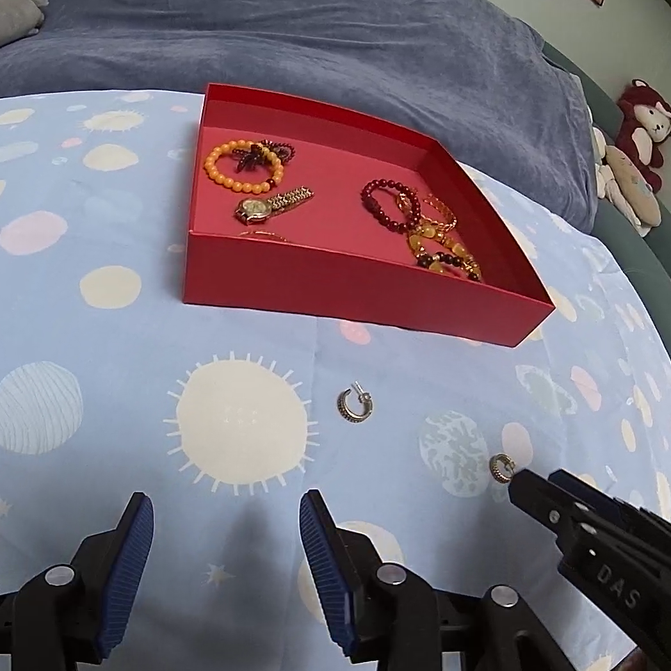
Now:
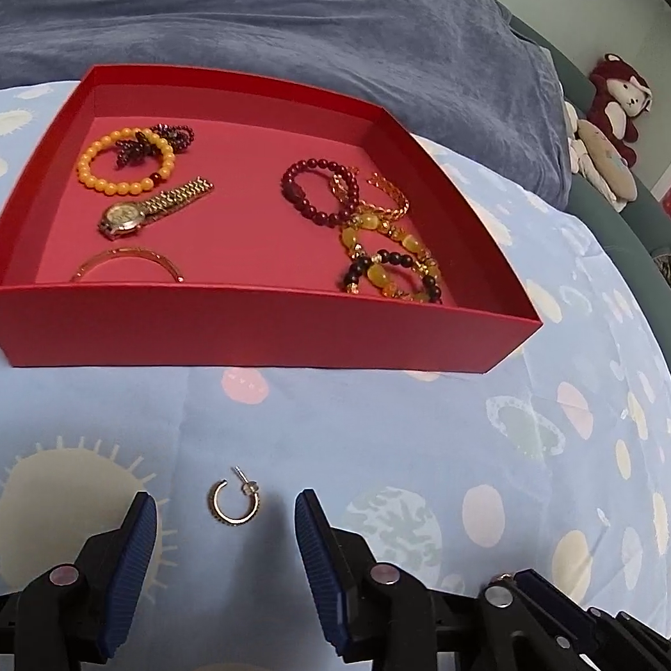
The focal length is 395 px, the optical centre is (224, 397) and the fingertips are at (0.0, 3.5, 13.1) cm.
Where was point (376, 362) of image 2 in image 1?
[439, 329]
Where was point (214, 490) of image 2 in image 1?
[343, 396]
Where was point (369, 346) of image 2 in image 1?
[436, 313]
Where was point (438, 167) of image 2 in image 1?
[478, 190]
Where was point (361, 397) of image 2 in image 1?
[429, 350]
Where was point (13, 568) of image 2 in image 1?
[193, 445]
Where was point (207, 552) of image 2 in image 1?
[340, 438]
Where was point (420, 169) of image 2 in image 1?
[465, 192]
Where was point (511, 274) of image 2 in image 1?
[536, 278]
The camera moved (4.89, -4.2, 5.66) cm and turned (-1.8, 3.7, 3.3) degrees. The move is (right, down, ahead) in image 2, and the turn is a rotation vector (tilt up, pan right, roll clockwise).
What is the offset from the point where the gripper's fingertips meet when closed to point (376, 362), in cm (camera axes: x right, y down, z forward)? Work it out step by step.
Same point in image 1: (439, 329)
Lens distortion: too large to triangulate
Estimated depth: about 16.6 cm
Right of the camera: about 6.8 cm
Down from the camera: about -1.5 cm
From the fingertips = (right, down, depth) - fingertips = (6.8, -1.5, 16.6) - (0.0, 3.5, 13.1) = (6.8, -5.0, 3.5) cm
If I closed now, would that point be between the fingertips? no
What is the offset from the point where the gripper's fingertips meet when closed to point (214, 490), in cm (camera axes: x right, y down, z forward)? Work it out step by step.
Same point in image 1: (343, 396)
Lens distortion: small
Corrected for the turn = (343, 396) rotated by (1.8, -3.7, -3.3) degrees = (315, 378)
Parallax in y = 378 - 490 = -112 px
Pixels from centre = 378 - 397 = -19 px
Depth = (focal length * move down - pixels from centre * move ahead) / parallax = (395 * (-4.2) - (-19) * 5.66) / (-112) = (-1659 - (-107.54)) / (-112) = -1551.46 / (-112) = 13.9 cm
Right of the camera = (x - centre x) * depth / focal length = (214 - 224) * 13.9 / 395 = -0.4 cm
Down from the camera = (y - centre y) * depth / focal length = (490 - 397) * 13.9 / 395 = 3.3 cm
From the fingertips = (right, down, depth) - fingertips = (-0.4, 3.3, 13.9) - (0.0, 3.5, 13.1) = (-0.4, -0.2, 0.8) cm
If I closed now, would that point be between the fingertips? maybe
